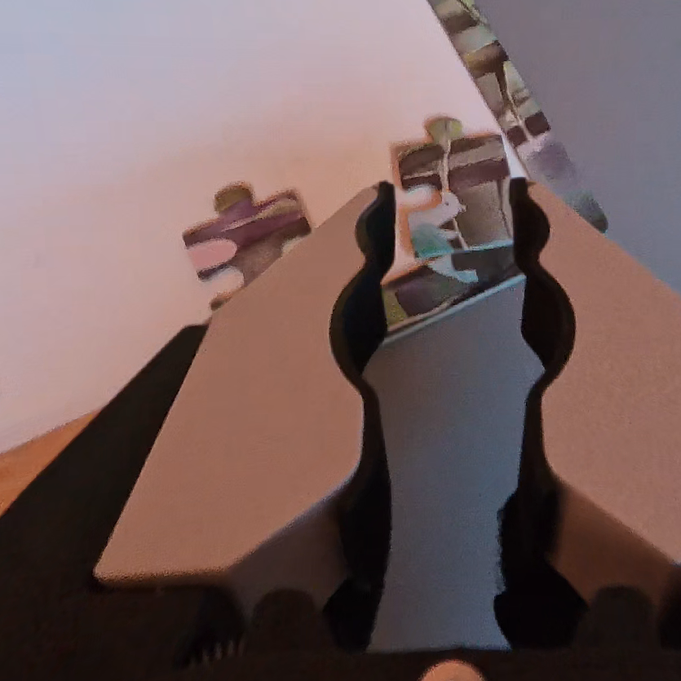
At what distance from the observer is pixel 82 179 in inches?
7.54

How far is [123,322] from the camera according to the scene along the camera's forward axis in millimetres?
182

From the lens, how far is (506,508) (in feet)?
0.53

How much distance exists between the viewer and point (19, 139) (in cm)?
19.6

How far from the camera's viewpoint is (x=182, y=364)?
9.4cm
